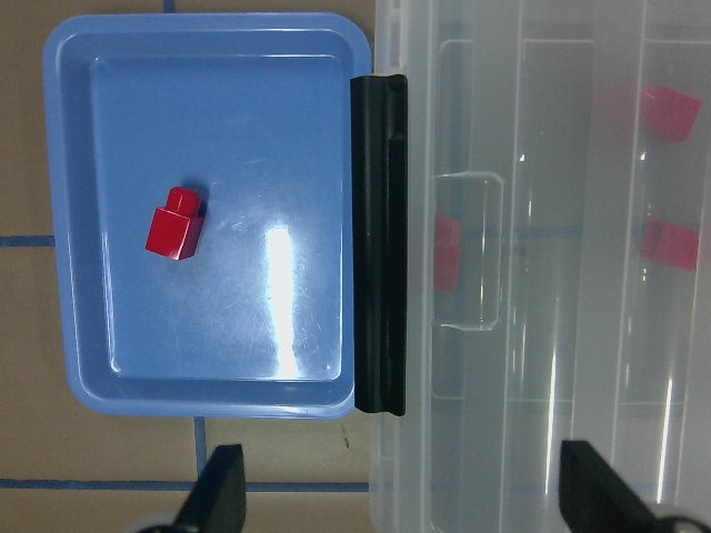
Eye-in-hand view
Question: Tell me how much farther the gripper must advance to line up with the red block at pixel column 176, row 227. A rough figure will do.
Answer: Projected onto the approach axis, the distance from the fingertips to the red block at pixel column 176, row 227 comes to 27 cm.

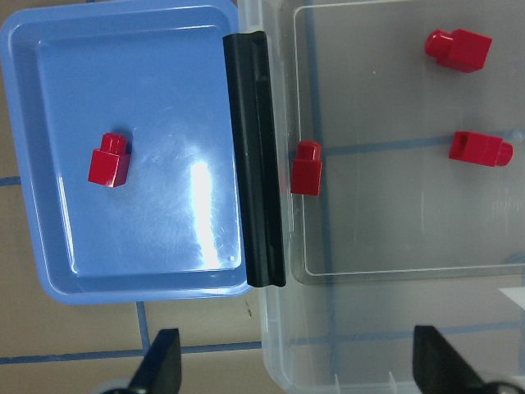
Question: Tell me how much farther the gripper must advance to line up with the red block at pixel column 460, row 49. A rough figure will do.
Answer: Projected onto the approach axis, the distance from the fingertips to the red block at pixel column 460, row 49 comes to 24 cm.

